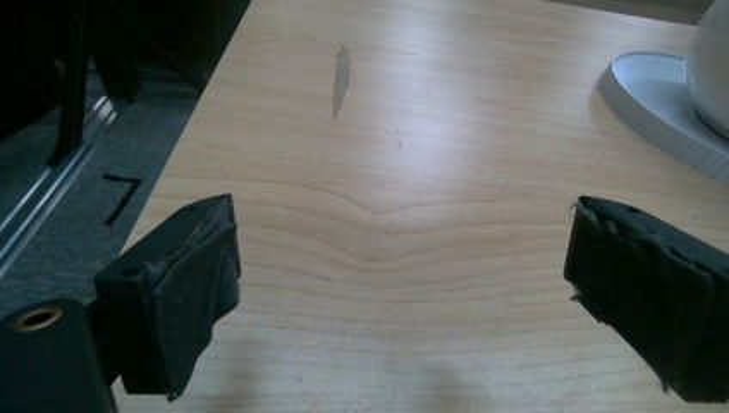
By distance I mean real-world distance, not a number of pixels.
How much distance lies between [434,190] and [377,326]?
0.075m

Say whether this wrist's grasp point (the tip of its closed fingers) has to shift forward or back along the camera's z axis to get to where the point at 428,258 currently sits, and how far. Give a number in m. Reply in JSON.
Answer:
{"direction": "forward", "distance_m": 0.034}

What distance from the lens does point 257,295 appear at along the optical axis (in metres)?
0.126

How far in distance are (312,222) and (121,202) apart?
1.183m

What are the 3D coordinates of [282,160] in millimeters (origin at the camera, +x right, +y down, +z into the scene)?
(-38, -21, 174)

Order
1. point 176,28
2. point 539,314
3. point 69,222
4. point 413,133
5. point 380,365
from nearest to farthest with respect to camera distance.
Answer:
point 380,365, point 539,314, point 413,133, point 69,222, point 176,28

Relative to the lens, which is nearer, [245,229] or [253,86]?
[245,229]

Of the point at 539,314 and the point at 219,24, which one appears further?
the point at 219,24

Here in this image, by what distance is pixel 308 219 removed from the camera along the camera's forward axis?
0.152 m

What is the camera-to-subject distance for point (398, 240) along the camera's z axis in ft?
0.498

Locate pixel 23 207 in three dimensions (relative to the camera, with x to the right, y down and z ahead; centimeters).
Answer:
(-96.1, 0.1, 104.2)

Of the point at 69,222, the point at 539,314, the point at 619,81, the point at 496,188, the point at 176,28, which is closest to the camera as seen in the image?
the point at 539,314

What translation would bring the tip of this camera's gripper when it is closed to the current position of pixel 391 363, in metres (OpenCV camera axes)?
(-0.001, 0.042, 0.004)

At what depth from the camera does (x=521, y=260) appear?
0.154m

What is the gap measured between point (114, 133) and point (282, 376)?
4.913ft

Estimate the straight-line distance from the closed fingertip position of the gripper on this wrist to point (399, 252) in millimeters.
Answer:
36

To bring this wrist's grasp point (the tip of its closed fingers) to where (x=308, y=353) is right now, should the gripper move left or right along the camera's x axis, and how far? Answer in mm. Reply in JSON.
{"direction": "left", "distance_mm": 27}

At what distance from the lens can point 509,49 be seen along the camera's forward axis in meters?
0.310

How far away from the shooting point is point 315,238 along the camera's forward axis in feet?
0.480

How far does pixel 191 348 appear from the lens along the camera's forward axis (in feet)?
0.234

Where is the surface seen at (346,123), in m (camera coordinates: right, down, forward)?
(-0.010, -0.045, 0.201)

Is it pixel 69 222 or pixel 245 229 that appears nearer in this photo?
pixel 245 229

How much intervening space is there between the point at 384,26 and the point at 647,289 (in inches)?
11.13

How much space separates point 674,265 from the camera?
6.5cm

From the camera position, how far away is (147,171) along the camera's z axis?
1.202 m

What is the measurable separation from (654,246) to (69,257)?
1.217m

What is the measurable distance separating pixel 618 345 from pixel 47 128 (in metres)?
1.657
